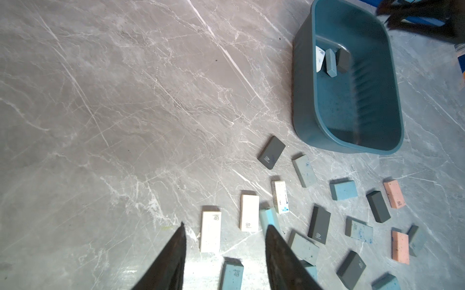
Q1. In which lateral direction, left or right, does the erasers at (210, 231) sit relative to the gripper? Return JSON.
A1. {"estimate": "left"}

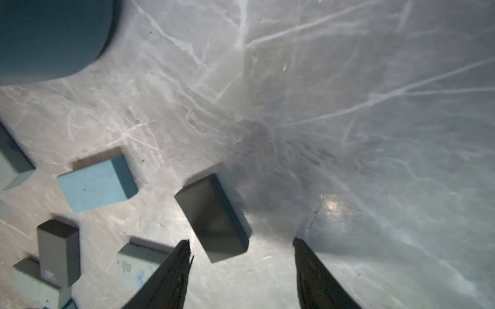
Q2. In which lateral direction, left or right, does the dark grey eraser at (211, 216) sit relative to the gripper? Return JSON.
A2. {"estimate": "left"}

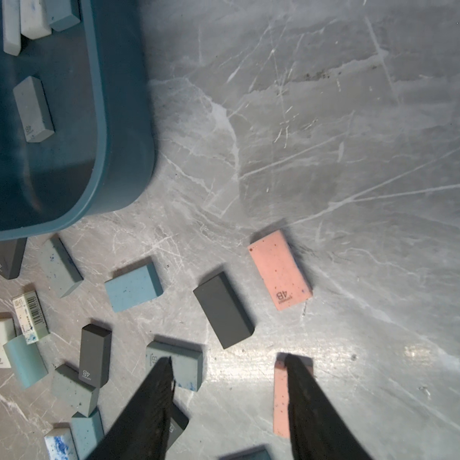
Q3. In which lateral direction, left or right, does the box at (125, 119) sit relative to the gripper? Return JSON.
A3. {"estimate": "left"}

